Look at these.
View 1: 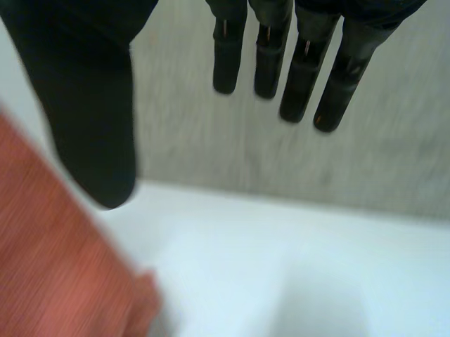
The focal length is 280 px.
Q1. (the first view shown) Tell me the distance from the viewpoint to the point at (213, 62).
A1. 27.3 in

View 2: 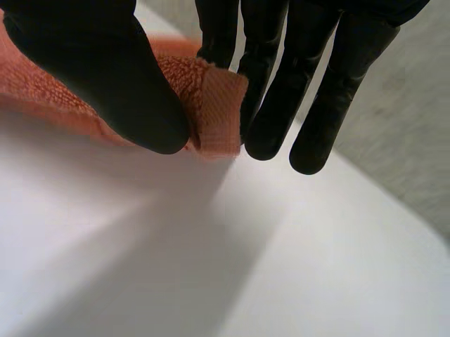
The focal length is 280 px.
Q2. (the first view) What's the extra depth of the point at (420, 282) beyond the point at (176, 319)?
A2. 2.6 in

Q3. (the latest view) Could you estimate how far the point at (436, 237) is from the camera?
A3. 18.1 in

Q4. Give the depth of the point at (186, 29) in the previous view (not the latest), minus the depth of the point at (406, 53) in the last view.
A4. 9.6 in

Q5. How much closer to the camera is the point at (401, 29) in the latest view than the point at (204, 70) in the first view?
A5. 10.1 in

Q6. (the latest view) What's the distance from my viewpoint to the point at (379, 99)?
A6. 19.3 in

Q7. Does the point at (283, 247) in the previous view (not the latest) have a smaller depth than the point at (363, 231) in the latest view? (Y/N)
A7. N

